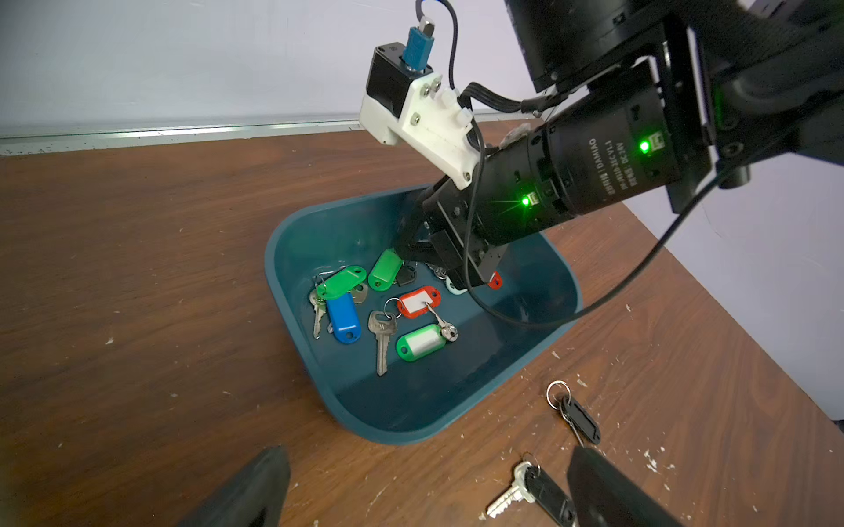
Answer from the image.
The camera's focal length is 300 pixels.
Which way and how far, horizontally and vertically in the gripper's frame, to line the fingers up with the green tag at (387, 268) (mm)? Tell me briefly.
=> Shift 34 mm to the left and 27 mm down.
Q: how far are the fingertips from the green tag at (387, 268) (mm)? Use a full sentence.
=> The distance separating the green tag at (387, 268) from the fingertips is 198 mm.
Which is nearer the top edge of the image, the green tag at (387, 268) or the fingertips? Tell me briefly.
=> The green tag at (387, 268) is nearer the top of the image than the fingertips.
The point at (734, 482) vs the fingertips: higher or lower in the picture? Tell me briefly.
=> The point at (734, 482) is lower in the picture.
